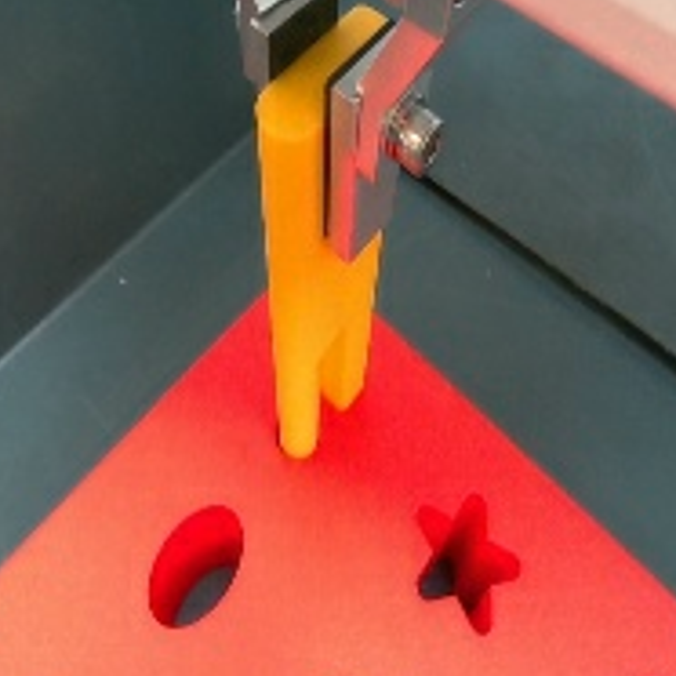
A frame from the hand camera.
[INFO] viewer distance to the spot at pixel column 634, row 394: 11.8 inches.
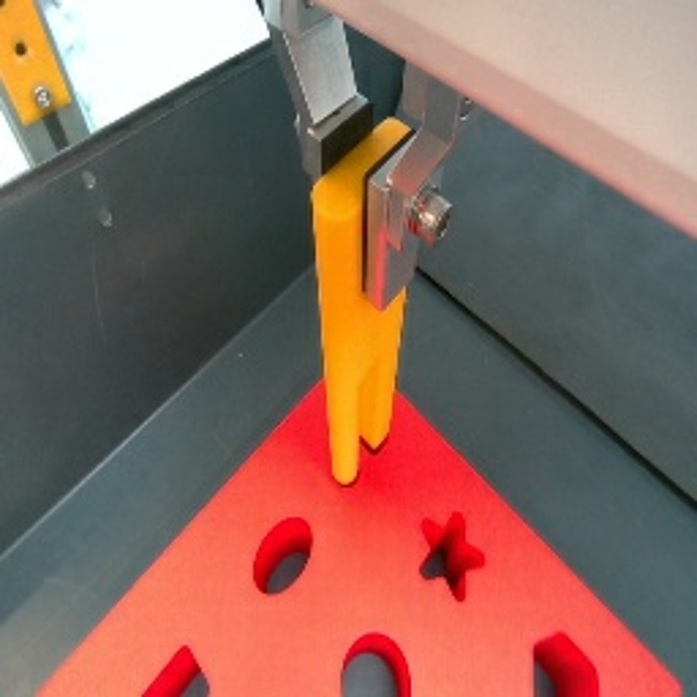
[INFO] viewer distance to the spot at pixel column 181, row 216: 11.8 inches.
